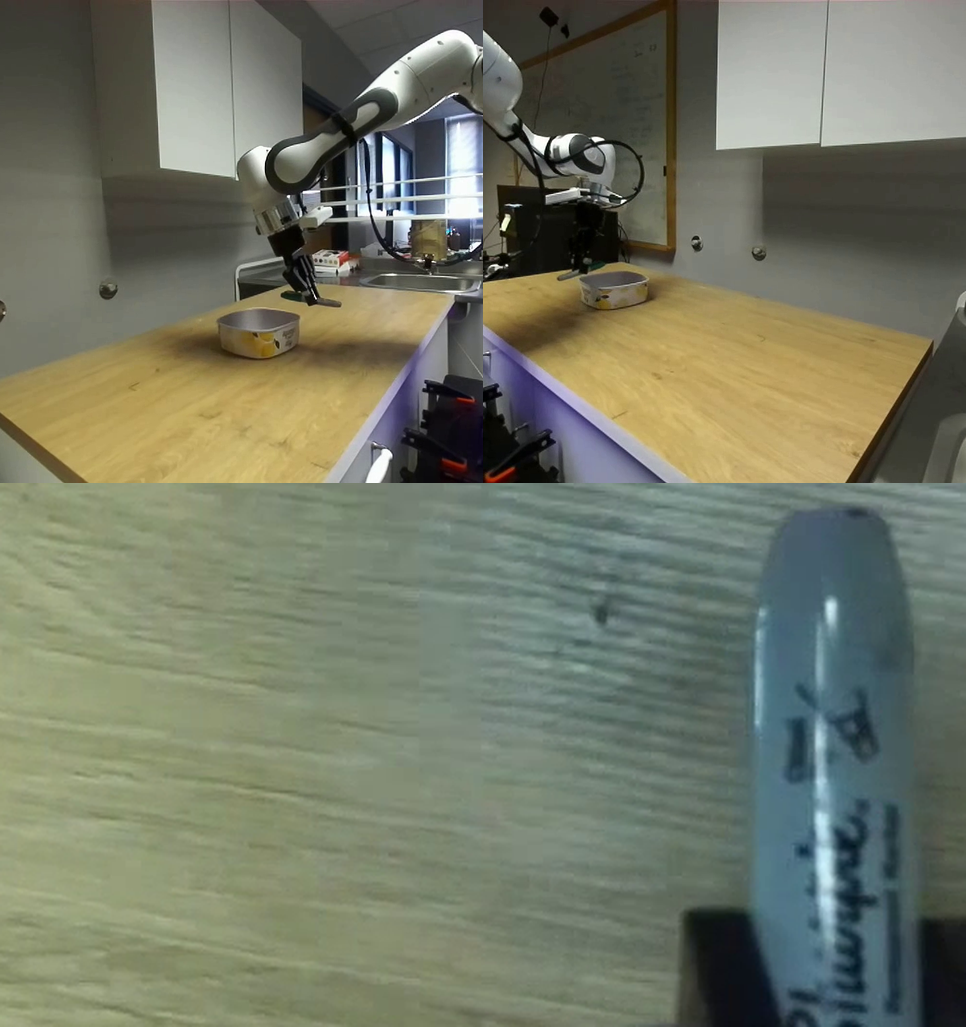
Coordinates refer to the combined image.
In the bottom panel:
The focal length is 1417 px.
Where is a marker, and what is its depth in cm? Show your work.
Position in the image: (832, 739)
Opposite edges: (751, 886), (913, 877)
Apparent span = sqrt((913 - 751)^2 + (886 - 877)^2) = 162 px
Physical span: about 1.9 cm
Distance = focal length * physical span / apparent span = 1417 * 1.9 / 162 = 16.6 cm
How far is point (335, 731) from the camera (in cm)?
29.2
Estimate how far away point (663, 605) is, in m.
0.281
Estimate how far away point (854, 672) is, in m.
0.172
